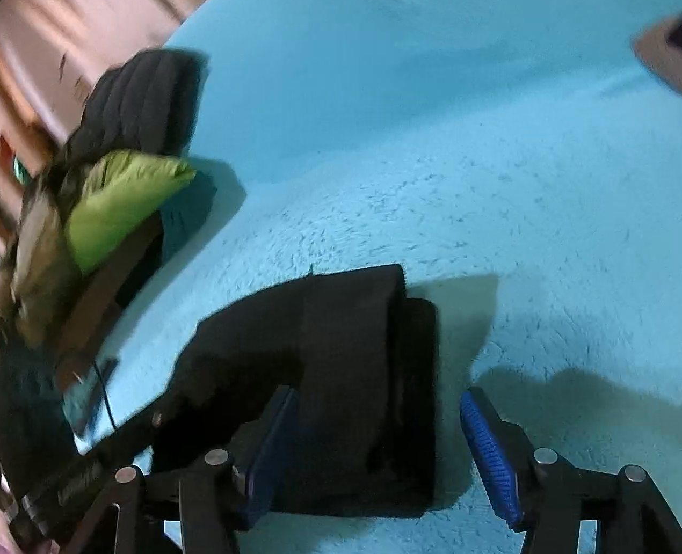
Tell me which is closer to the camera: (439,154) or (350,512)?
(350,512)

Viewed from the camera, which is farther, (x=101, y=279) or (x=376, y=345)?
(x=101, y=279)

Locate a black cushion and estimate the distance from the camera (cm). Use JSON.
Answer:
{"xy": [143, 103], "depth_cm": 58.0}

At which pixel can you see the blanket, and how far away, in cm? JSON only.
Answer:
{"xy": [530, 205], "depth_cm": 22.8}

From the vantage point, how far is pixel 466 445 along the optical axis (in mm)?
135

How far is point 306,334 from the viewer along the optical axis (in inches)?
6.91

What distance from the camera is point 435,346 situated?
0.599 ft

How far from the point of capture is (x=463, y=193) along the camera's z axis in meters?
0.286

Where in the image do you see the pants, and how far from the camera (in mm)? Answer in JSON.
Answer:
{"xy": [347, 383], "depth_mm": 149}

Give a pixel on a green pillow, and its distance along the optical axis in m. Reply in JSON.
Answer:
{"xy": [122, 200], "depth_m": 0.556}

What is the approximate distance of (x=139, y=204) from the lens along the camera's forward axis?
0.581 m

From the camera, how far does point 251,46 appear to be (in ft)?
1.642

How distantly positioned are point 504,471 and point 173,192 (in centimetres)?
73.0

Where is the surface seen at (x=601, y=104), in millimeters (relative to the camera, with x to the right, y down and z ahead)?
(327, -239, 286)

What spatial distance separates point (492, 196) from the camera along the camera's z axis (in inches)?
10.28

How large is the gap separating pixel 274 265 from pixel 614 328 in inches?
12.79

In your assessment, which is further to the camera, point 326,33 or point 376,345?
point 326,33

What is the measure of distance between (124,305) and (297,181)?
1.616 feet

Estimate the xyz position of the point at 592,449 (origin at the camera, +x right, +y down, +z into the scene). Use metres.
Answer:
(0.108, 0.074, 0.098)

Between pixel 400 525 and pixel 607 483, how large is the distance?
0.105m

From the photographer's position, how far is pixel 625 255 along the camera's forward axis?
0.489 feet
